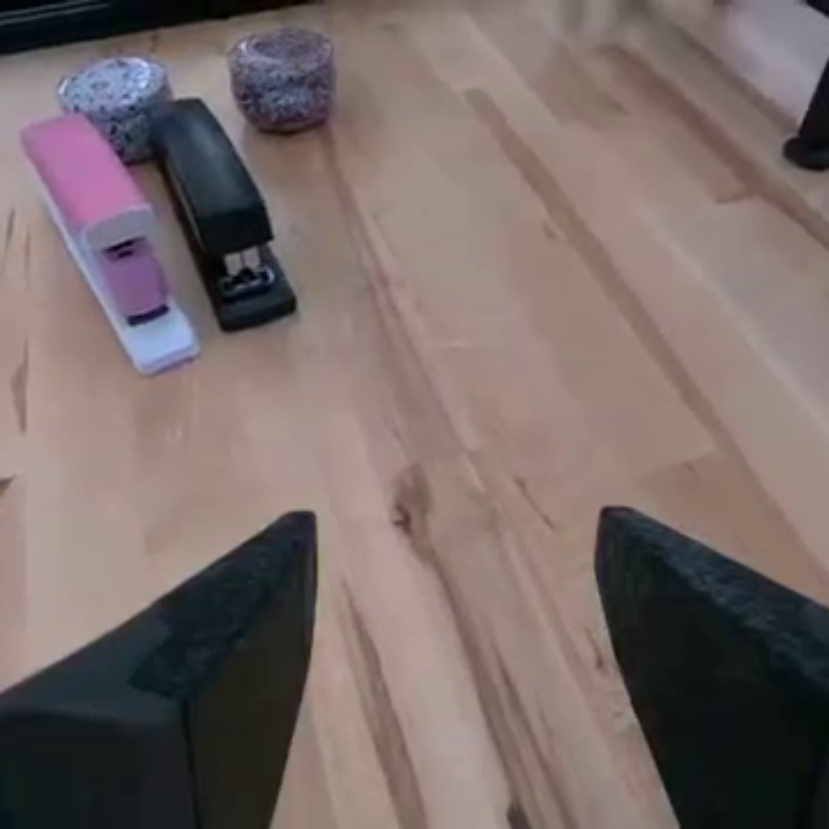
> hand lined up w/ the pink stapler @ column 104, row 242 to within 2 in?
No.
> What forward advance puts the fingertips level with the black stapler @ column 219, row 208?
About 22.0 cm.
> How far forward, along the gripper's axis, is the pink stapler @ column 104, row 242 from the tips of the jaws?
About 18.7 cm.
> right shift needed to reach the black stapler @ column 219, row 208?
No.
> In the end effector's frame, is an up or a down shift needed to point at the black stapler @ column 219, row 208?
Up.
